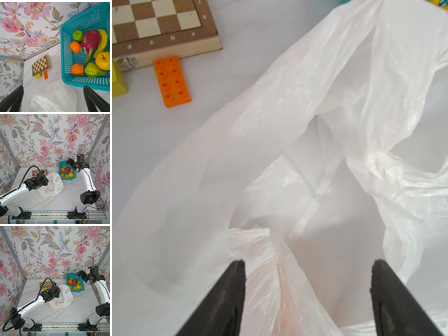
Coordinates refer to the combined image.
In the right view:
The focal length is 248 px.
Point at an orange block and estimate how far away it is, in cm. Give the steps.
Location: (172, 82)
Opposite edges: (165, 58), (178, 105)
Apparent size = √((178 - 165)² + (105 - 58)²) = 49 px
Actual size ≈ 6.5 cm
Depth = focal length × actual size / apparent size = 248 × 6.5 / 49 = 32.9 cm
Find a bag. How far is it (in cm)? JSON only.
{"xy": [361, 92], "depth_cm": 18.0}
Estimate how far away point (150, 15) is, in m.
0.329
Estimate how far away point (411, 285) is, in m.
0.241
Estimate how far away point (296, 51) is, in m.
0.140
